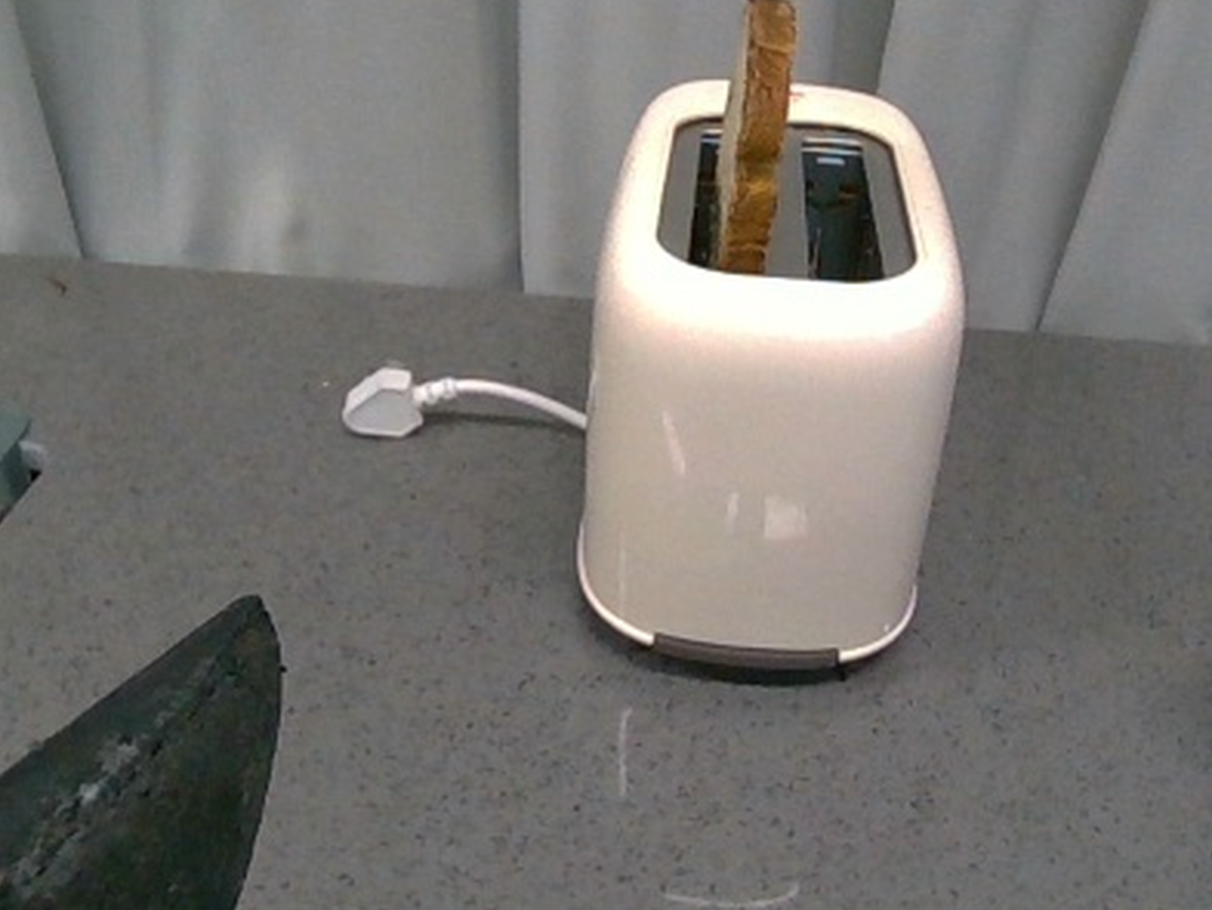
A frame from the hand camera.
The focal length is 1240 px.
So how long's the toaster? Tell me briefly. around 24.9 cm
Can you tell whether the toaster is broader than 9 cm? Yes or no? Yes
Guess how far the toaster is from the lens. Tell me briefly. Estimated at 40.5 cm.
